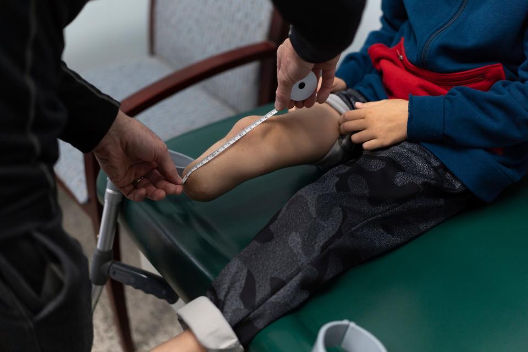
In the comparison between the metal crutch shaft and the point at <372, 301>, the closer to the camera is the point at <372, 301>.
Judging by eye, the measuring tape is 1.2m from the camera.
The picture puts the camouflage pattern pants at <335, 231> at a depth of 1.2m.
